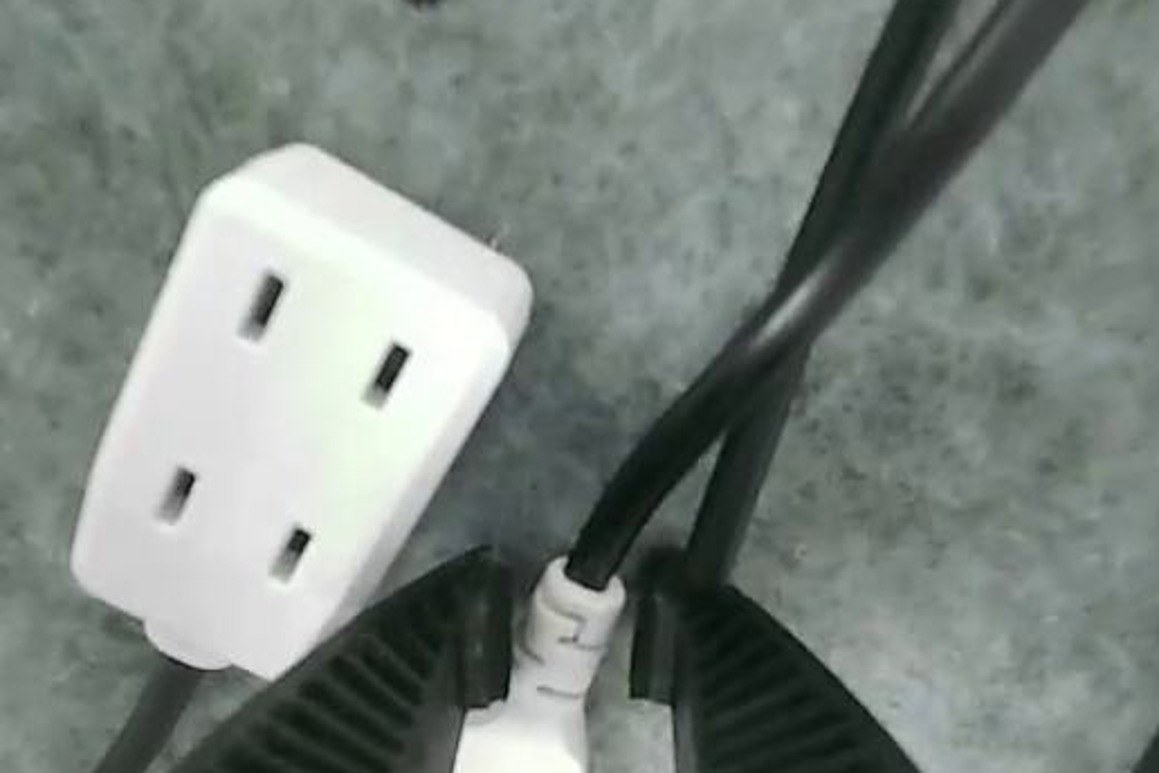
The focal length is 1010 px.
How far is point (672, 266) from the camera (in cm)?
10.6
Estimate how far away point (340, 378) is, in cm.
8.9
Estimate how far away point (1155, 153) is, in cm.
10.1
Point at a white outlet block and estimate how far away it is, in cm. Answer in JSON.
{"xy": [306, 405], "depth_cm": 9.0}
